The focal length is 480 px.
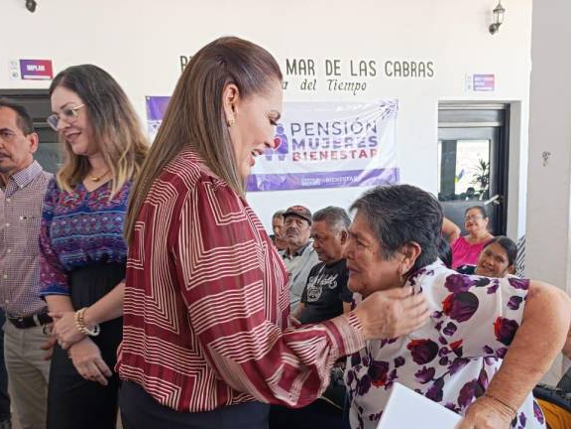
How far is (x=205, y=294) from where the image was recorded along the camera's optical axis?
2.49ft

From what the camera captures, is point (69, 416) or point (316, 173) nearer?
point (69, 416)

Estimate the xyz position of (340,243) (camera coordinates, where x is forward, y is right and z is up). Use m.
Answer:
(2.66, 0.31, -0.16)

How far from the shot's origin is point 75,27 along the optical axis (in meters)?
4.03

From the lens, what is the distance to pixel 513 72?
5.02 meters

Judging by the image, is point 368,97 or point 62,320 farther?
point 368,97

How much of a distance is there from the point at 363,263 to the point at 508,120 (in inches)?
187

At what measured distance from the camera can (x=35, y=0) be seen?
12.7ft

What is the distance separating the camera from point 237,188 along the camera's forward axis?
0.86 metres

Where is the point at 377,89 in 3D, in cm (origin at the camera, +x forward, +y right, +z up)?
(475, 92, 125)

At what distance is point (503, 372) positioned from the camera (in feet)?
3.56

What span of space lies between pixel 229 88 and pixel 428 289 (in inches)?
26.6

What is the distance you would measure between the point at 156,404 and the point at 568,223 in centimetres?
209

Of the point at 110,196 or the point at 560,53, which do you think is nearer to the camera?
the point at 110,196

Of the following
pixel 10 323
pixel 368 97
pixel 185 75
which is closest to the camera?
pixel 185 75

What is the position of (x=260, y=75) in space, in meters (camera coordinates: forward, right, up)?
(0.88, -0.05, 0.25)

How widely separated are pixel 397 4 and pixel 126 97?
155 inches

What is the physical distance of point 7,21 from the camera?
3902 millimetres

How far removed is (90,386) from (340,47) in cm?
401

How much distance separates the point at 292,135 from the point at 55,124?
3328mm

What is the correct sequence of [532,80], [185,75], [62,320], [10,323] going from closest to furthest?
[185,75] < [62,320] < [10,323] < [532,80]

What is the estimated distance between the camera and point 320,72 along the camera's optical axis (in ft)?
15.1

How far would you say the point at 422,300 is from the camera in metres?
0.95
